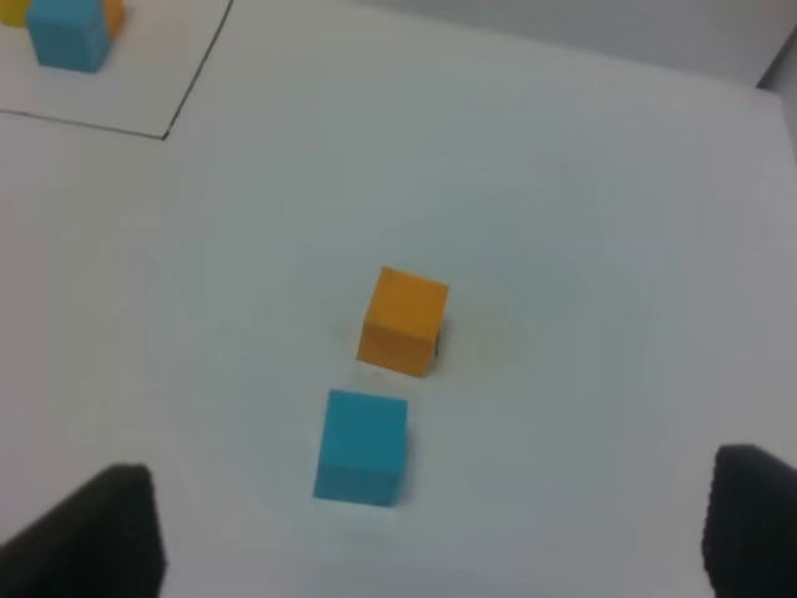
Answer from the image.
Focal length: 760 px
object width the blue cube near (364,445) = 4 cm.
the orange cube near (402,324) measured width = 4 cm.
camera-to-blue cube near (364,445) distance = 36 cm.
